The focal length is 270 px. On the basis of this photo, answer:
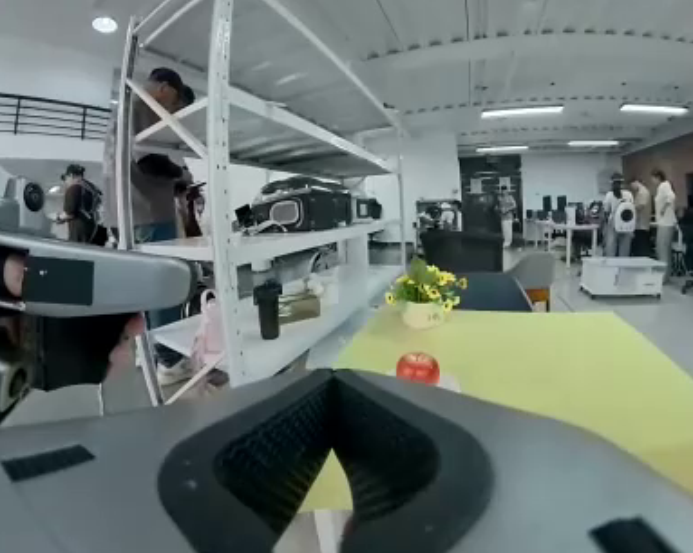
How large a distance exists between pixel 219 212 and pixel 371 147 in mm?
5553

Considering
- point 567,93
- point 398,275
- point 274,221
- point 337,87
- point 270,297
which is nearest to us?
point 270,297

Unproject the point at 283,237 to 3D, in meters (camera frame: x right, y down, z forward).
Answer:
(-0.220, -0.134, 0.926)

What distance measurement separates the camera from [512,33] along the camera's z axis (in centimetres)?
193.4

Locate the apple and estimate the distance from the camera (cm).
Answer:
[418, 367], 48.1 cm

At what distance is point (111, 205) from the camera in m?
1.073

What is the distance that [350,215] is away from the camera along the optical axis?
163.2 cm

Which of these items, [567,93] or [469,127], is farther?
[469,127]

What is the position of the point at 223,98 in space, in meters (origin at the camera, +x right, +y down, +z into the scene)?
(-0.308, -0.441, 0.556)

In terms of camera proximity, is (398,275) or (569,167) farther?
(569,167)

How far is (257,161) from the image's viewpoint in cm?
150.8

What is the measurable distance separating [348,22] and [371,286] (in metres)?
2.451

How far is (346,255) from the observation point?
2724 mm

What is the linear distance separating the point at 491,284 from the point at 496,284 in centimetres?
2.4

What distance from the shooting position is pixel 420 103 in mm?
3979

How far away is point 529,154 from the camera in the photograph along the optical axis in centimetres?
505.2

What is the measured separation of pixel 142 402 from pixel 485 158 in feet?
22.384

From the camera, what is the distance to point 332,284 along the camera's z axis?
6.105ft
